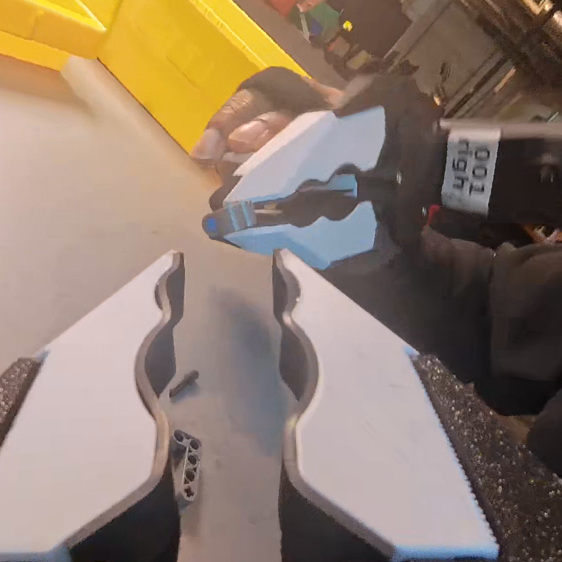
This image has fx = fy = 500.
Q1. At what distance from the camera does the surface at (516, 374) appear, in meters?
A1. 0.410 m

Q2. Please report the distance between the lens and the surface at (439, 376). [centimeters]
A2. 9.3 cm

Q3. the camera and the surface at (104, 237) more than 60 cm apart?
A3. nope

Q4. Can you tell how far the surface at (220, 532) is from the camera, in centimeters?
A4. 20.1 cm

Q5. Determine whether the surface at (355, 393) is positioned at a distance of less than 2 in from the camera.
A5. nope

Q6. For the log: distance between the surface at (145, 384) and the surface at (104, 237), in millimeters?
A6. 225 mm

